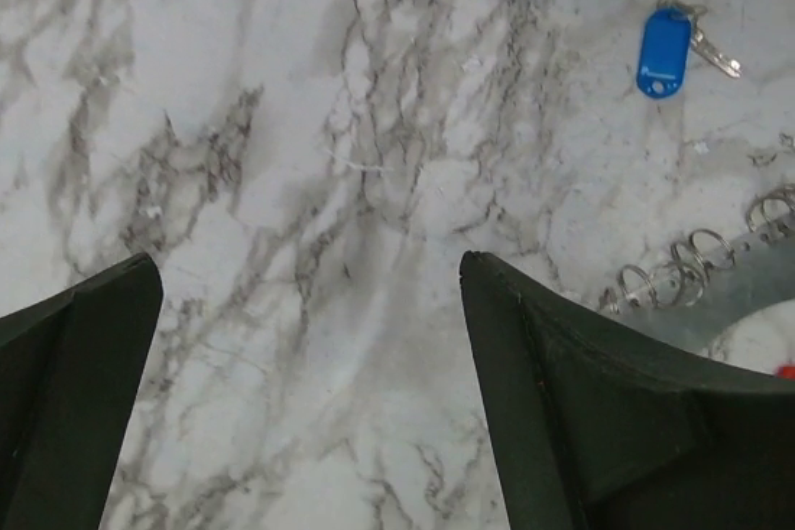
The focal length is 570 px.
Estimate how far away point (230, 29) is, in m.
0.328
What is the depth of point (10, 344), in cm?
8.5
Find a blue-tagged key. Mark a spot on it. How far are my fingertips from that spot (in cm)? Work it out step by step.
Where the fingertips would meet: at (310, 265), depth ≈ 14.9 cm
Blue-tagged key: at (668, 29), depth ≈ 29.1 cm
Forward = object depth − fingertip depth = 29.1 − 14.9 = 14.2 cm
Right of the fingertips ≈ 17.9 cm
Down from the fingertips ≈ -10.5 cm
Total distance = √(forward² + right² + down²) = √(14.2² + 17.9² + (-10.5)²) = 25.1 cm
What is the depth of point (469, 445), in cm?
27.3
